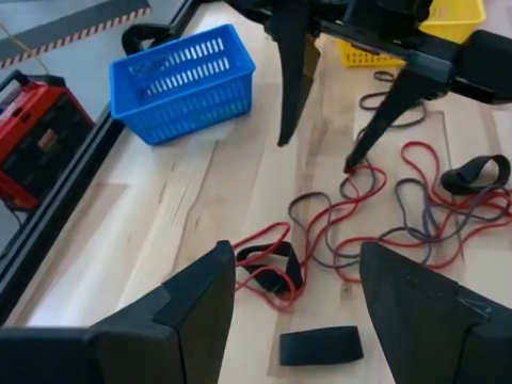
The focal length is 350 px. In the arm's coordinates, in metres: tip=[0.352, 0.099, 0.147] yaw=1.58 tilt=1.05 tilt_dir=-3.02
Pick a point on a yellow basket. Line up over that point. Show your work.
Yellow basket: pixel (452, 26)
Going straight down, the gripper lands at: (324, 365)
Offset right in the picture ≈ 0.159 m
Offset up in the picture ≈ 0.294 m
Picture right, in the arm's axes = (cos(yaw), sin(yaw)) = (cos(1.58), sin(1.58)) = (-0.009, 1.000)
Picture up, in the arm's axes = (-sin(yaw), cos(yaw)) = (-1.000, -0.009)
Move = offset right × picture right + offset up × picture up = 0.159 × (-0.009, 1.000) + 0.294 × (-1.000, -0.009) = (-0.295, 0.156) m
Target = tip + move = (0.352, 0.099) + (-0.295, 0.156) = (0.057, 0.255) m
Length of the move = √((-0.295)² + 0.156²) = 0.334 m
Lined up already (within 0.02 m)? 0.334 ≥ 0.02, so no
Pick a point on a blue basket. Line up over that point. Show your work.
Blue basket: pixel (180, 83)
Going straight down, the gripper lands at: (324, 365)
Offset right in the picture ≈ -0.148 m
Offset up in the picture ≈ 0.332 m
Picture right, in the arm's axes = (cos(yaw), sin(yaw)) = (cos(1.58), sin(1.58)) = (-0.009, 1.000)
Picture up, in the arm's axes = (-sin(yaw), cos(yaw)) = (-1.000, -0.009)
Move = offset right × picture right + offset up × picture up = -0.148 × (-0.009, 1.000) + 0.332 × (-1.000, -0.009) = (-0.331, -0.151) m
Target = tip + move = (0.352, 0.099) + (-0.331, -0.151) = (0.021, -0.052) m
Length of the move = √((-0.331)² + (-0.151)²) = 0.364 m
Lined up already (within 0.02 m)? 0.364 ≥ 0.02, so no
